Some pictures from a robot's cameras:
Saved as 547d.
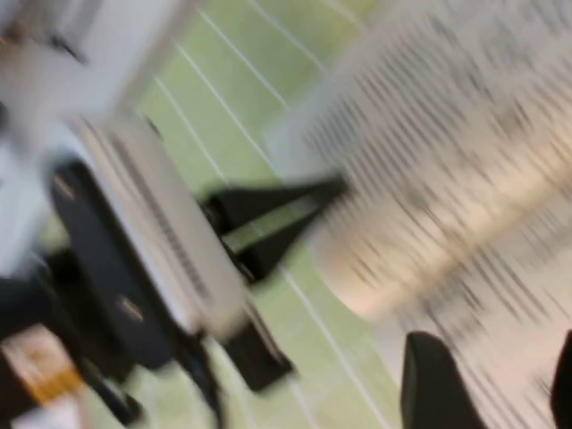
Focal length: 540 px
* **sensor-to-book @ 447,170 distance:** 29.6 centimeters
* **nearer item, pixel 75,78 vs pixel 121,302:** Pixel 121,302
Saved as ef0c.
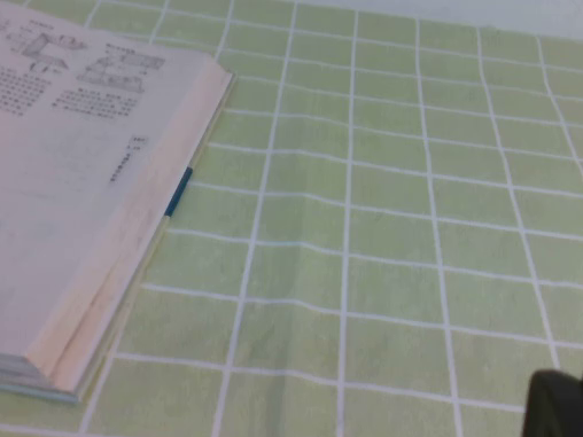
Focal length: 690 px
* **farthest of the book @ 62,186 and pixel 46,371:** The book @ 62,186
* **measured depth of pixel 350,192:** 39.0 centimeters
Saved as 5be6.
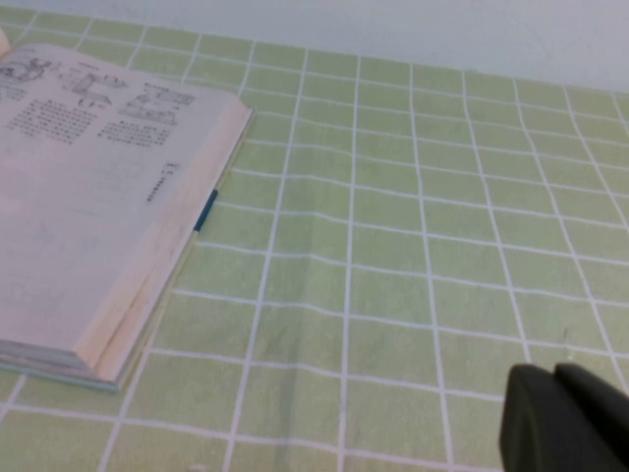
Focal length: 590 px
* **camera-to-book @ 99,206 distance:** 33.7 centimeters
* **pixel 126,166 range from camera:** 36.9 centimeters
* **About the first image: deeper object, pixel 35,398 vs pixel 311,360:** Pixel 311,360
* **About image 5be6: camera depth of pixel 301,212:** 38.2 centimeters
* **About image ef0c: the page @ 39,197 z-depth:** 33.3 centimeters
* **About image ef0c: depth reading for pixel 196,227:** 35.4 centimeters
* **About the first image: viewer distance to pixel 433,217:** 28.9 centimeters
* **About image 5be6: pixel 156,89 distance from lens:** 44.4 centimeters
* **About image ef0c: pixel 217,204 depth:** 36.9 centimeters
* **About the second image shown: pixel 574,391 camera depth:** 10.3 centimeters
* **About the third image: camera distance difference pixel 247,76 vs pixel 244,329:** 20.7 centimeters
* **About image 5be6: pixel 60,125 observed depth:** 38.6 centimeters
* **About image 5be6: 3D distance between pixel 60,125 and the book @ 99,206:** 8.6 centimeters
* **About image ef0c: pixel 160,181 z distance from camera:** 36.6 centimeters
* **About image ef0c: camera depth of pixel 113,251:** 32.1 centimeters
